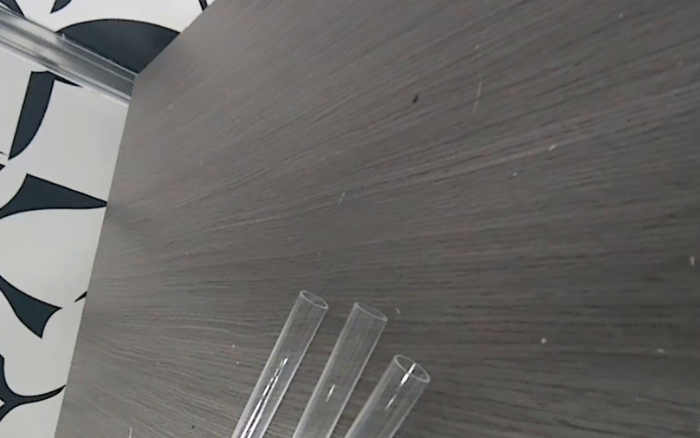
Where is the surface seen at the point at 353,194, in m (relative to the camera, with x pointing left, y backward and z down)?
(0.001, -0.305, -0.010)

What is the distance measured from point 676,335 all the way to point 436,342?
8.5 centimetres

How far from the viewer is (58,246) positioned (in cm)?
66.6

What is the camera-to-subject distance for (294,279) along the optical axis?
0.325m

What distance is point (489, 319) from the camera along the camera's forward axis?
218 mm

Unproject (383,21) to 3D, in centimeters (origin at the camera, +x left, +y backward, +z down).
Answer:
(-1.4, -33.1, -9.5)

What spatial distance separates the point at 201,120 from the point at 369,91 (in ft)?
0.773

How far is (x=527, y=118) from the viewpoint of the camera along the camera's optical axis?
236 mm

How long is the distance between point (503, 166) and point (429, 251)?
43 mm

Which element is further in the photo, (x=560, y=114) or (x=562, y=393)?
(x=560, y=114)

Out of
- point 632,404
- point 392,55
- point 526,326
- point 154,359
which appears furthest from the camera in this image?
point 154,359

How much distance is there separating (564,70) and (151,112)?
0.511 meters

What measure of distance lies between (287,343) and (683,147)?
0.187 m

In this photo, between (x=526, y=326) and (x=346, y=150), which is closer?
(x=526, y=326)

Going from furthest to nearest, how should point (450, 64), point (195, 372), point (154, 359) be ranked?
point (154, 359) → point (195, 372) → point (450, 64)

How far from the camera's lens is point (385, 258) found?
0.273m

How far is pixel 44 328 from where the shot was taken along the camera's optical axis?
2.114 ft

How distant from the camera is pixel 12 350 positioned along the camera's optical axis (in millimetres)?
619

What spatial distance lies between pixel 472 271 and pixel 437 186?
0.043 metres

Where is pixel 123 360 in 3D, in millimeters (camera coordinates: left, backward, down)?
(209, -498, 121)

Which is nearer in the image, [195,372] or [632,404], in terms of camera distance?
[632,404]

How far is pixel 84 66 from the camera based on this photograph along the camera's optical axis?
27.45 inches

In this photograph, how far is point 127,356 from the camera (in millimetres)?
495
